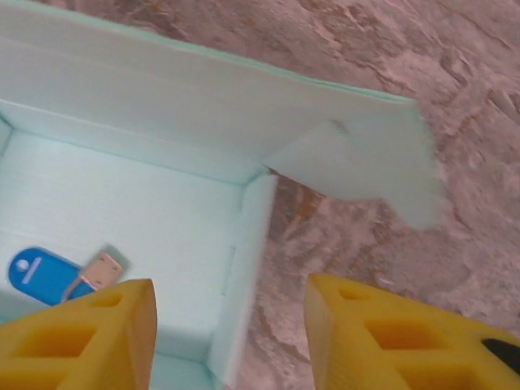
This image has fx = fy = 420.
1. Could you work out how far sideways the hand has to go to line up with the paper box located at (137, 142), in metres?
0.05 m left.
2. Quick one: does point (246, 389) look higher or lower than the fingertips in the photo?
Lower.
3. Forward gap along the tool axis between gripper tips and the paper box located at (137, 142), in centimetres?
13 cm.
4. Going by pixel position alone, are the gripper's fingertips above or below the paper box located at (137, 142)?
Below.
